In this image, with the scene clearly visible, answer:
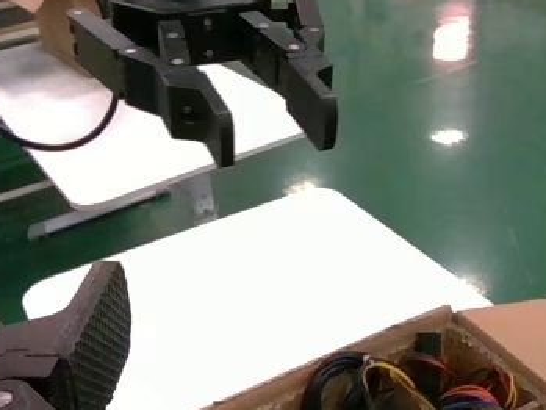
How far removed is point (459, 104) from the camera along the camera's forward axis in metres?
2.833

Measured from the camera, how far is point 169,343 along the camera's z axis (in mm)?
924

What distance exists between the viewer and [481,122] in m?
2.671

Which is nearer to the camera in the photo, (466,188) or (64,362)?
(64,362)

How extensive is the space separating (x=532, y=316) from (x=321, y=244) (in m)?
0.573

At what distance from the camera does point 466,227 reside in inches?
82.20

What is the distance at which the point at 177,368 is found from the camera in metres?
0.882

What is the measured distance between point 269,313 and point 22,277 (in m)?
1.375

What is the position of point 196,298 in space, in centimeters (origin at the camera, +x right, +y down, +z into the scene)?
(-11.2, 13.8, 100.4)

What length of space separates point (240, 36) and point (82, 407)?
0.826 ft

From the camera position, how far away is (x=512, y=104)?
9.148ft

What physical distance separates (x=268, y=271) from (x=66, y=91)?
984 millimetres

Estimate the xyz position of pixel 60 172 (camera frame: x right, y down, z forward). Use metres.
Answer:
(-0.421, -0.062, 1.374)

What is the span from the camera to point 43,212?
2422 mm

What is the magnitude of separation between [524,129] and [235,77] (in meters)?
1.336

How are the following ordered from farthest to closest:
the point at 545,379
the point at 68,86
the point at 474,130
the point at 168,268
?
the point at 474,130 > the point at 68,86 > the point at 168,268 > the point at 545,379

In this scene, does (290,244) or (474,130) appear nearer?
(290,244)

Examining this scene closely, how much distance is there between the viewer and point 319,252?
1.080 metres

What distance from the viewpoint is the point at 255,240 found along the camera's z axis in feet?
3.682

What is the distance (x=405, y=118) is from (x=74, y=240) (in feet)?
4.511

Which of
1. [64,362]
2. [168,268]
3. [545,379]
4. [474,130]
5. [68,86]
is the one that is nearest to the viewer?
[64,362]

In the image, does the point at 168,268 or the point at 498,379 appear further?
the point at 168,268

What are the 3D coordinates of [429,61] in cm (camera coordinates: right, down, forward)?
(74.3, -67.6, 325.5)
